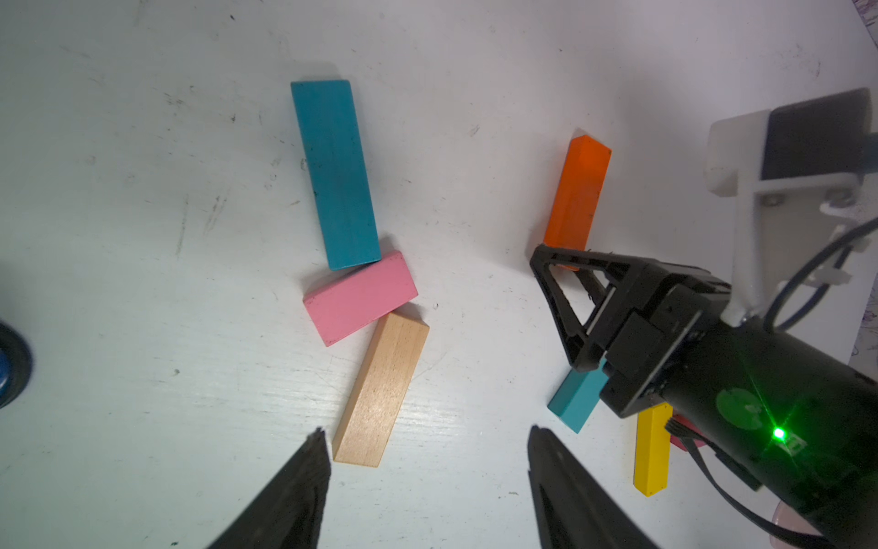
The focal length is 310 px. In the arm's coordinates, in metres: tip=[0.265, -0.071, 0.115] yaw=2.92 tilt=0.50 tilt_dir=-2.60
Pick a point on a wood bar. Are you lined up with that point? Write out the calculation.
Wood bar: pixel (381, 390)
Spot straight below the gripper: (377, 342)
Gap right in the picture ≈ 0.001 m
Gap up in the picture ≈ -0.028 m
Picture right, in the arm's axes = (cos(yaw), sin(yaw)) = (cos(2.92), sin(2.92)) = (-0.976, 0.220)
Picture up, in the arm's axes = (-sin(yaw), cos(yaw)) = (-0.220, -0.976)
Move = gap right × picture right + gap up × picture up = 0.001 × (-0.976, 0.220) + (-0.028) × (-0.220, -0.976) = (0.005, 0.028) m
Target = tip + move = (0.265, -0.071) + (0.005, 0.028) = (0.270, -0.043) m
Length of the move = √(0.005² + 0.028²) = 0.028 m
Lined up (within 0.02 m)? 0.028 ≥ 0.02, so no
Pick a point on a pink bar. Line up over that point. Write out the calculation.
Pink bar: pixel (361, 296)
Spot straight below the gripper: (377, 342)
Gap right in the picture ≈ -0.008 m
Gap up in the picture ≈ 0.027 m
Picture right, in the arm's axes = (cos(yaw), sin(yaw)) = (cos(2.92), sin(2.92)) = (-0.976, 0.220)
Picture up, in the arm's axes = (-sin(yaw), cos(yaw)) = (-0.220, -0.976)
Move = gap right × picture right + gap up × picture up = -0.008 × (-0.976, 0.220) + 0.027 × (-0.220, -0.976) = (0.002, -0.028) m
Target = tip + move = (0.265, -0.071) + (0.002, -0.028) = (0.267, -0.099) m
Length of the move = √(0.002² + (-0.028)²) = 0.028 m
Lined up before the move (within 0.02 m)? 0.028 ≥ 0.02, so no
